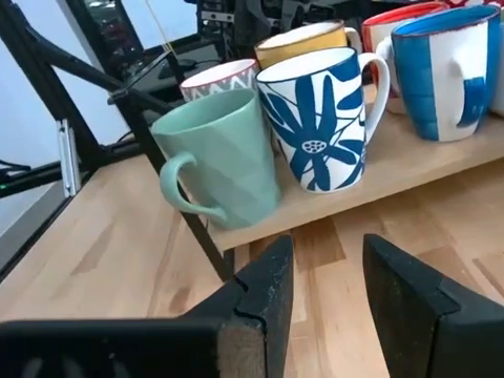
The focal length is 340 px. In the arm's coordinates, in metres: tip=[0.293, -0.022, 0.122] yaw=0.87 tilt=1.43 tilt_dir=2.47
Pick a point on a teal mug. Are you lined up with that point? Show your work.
Teal mug: at (219, 158)
Going straight down, the gripper lands: below the picture
Offset right in the picture ≈ -0.074 m
Offset up in the picture ≈ 0.143 m
Picture right, in the arm's axes = (cos(yaw), sin(yaw)) = (cos(0.87), sin(0.87)) = (0.645, 0.764)
Picture up, in the arm's axes = (-sin(yaw), cos(yaw)) = (-0.764, 0.645)
Move = offset right × picture right + offset up × picture up = -0.074 × (0.645, 0.764) + 0.143 × (-0.764, 0.645) = (-0.157, 0.036) m
New position = tip + move = (0.293, -0.022) + (-0.157, 0.036) = (0.136, 0.014) m
Distance to move = √((-0.157)² + 0.036²) = 0.161 m
Lined up (within 0.02 m)? 0.161 ≥ 0.02, so no
